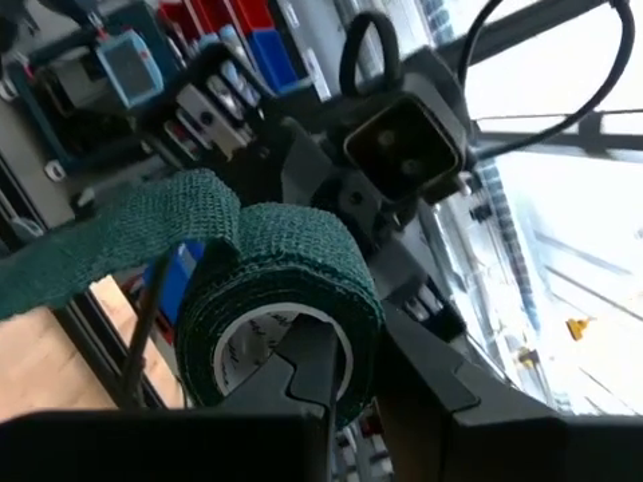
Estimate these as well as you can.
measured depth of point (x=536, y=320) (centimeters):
432
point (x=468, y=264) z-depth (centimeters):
468
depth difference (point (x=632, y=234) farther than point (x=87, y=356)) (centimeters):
246
